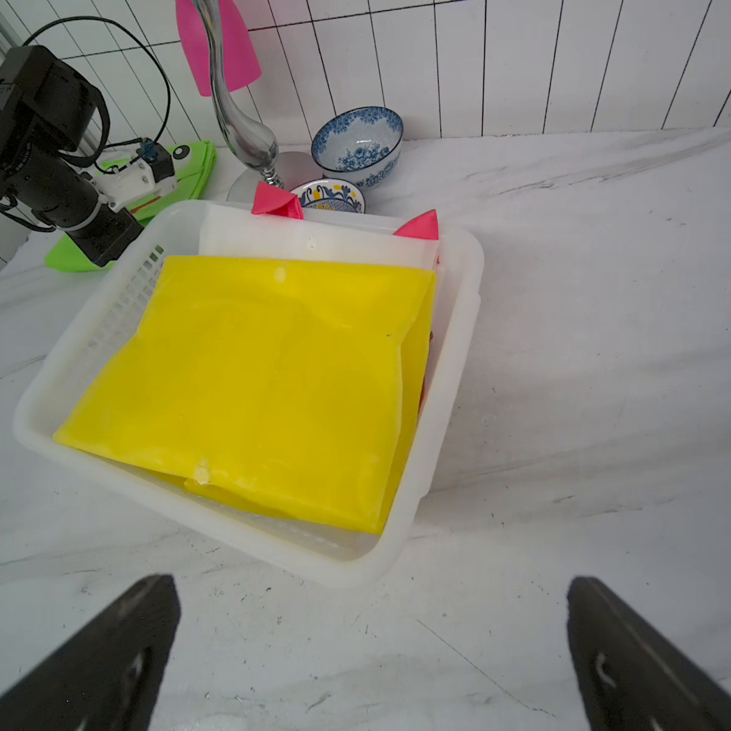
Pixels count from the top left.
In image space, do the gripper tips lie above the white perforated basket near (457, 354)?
no
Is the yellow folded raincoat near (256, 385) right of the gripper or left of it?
left
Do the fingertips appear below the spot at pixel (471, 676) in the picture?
no
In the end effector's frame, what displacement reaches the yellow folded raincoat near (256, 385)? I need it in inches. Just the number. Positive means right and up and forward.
-3.5, -2.5, +8.2
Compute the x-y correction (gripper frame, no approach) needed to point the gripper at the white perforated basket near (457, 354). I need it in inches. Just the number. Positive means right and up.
+2.3, -1.4
